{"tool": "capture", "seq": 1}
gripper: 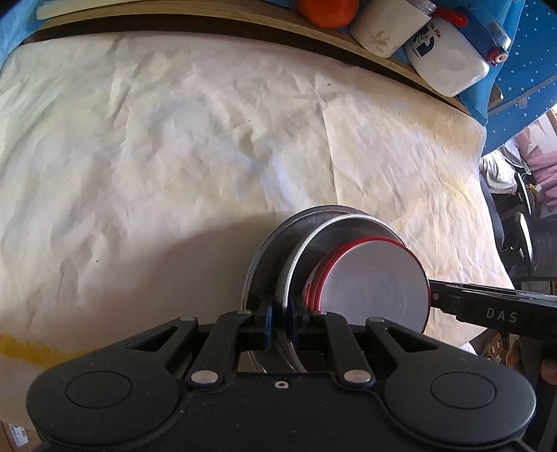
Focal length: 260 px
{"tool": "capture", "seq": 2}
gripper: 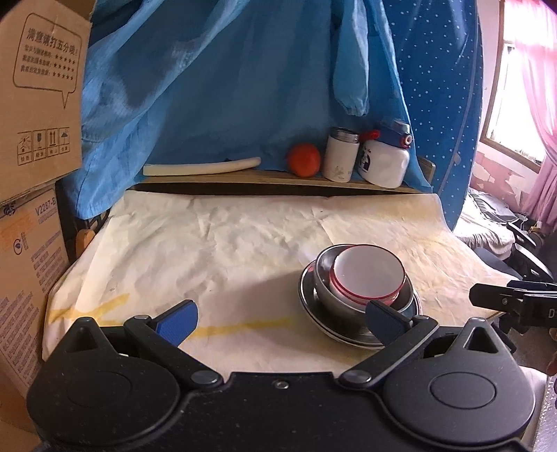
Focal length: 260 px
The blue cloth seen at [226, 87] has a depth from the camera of 448mm.
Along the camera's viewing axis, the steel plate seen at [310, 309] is 282mm out.
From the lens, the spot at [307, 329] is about 287mm away.
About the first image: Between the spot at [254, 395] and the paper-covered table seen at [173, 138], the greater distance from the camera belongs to the paper-covered table seen at [173, 138].
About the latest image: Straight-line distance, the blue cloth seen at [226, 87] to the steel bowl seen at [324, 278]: 412mm.
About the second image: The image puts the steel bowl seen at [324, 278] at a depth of 297mm.
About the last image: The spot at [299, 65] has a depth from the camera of 431mm.
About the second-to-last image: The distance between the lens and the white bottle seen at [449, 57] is 223mm.
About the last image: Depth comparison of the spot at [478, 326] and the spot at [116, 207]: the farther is the spot at [116, 207].
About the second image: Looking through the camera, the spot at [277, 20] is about 384mm away.
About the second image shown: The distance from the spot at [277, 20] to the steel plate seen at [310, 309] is 529mm.
